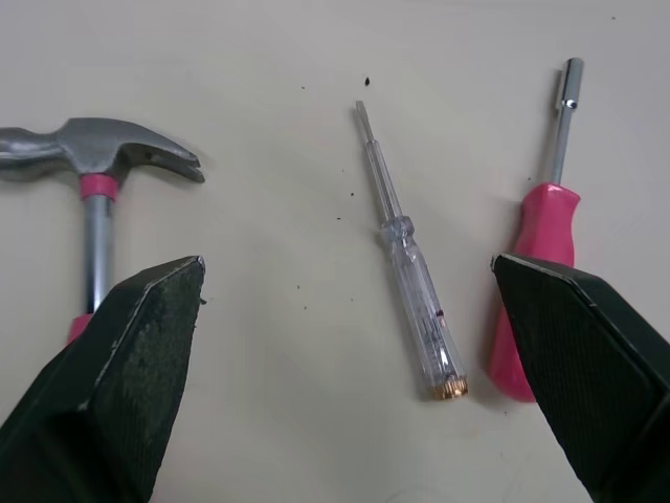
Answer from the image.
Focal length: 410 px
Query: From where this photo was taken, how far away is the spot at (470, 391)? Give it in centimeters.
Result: Around 14.1cm.
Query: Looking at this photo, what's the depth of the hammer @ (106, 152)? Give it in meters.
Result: Around 0.165m.
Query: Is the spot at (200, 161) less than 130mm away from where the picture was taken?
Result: No.
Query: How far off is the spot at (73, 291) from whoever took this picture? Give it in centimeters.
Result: Around 14.5cm.
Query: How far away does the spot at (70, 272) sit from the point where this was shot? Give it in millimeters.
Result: Around 148mm.
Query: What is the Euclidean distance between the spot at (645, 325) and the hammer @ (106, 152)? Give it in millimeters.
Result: Around 181mm.
